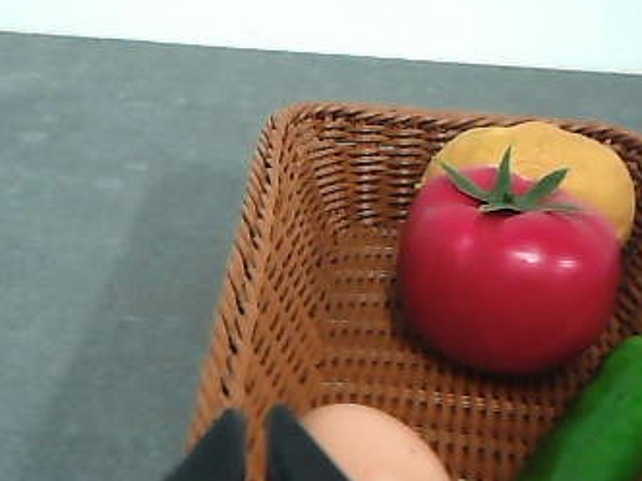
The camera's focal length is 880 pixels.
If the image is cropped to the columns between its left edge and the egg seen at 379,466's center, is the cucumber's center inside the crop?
No.
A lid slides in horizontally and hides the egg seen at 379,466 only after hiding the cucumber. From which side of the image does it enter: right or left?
Right.
